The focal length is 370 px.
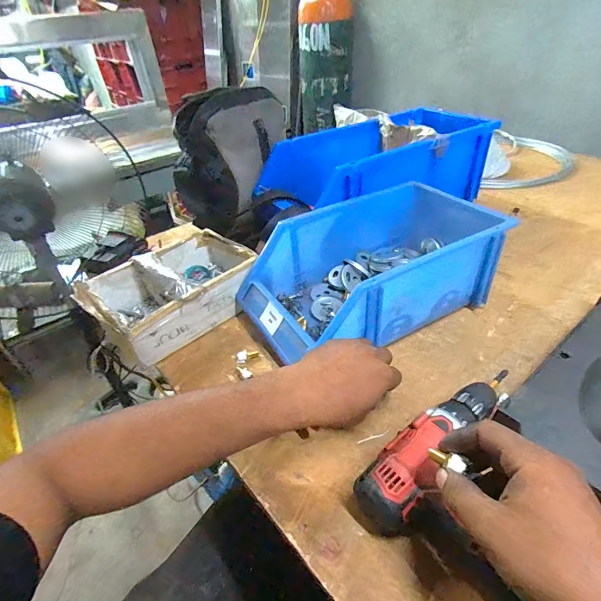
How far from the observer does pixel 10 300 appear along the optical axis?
1.80 metres

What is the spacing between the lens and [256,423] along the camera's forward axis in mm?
305

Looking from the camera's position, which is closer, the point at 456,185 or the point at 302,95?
the point at 456,185

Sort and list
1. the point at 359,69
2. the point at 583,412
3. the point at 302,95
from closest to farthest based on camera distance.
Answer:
1. the point at 583,412
2. the point at 359,69
3. the point at 302,95

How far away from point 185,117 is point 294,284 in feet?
1.21

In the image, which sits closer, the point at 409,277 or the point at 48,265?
the point at 409,277

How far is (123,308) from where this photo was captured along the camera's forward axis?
0.59 metres

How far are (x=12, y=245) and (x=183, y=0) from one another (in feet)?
5.56

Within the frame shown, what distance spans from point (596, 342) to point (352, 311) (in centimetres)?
31.5

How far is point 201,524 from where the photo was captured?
58.2 centimetres

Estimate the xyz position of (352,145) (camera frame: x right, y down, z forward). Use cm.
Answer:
(10.9, -32.1, 76.3)

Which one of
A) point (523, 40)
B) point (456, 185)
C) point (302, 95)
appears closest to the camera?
point (456, 185)

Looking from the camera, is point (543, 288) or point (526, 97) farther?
point (526, 97)

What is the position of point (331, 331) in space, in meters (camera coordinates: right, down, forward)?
(0.034, 0.034, 0.402)

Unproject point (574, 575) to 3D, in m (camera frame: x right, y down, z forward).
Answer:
(0.137, 0.137, 0.184)

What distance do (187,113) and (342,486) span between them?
2.093ft

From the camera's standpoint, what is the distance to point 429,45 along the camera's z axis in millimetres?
1296

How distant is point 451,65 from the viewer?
4.121 feet

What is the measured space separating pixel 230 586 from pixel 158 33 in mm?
2703

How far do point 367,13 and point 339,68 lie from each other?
0.21m

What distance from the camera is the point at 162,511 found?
3.744ft

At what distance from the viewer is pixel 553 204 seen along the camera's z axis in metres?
0.80

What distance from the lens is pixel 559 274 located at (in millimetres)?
600
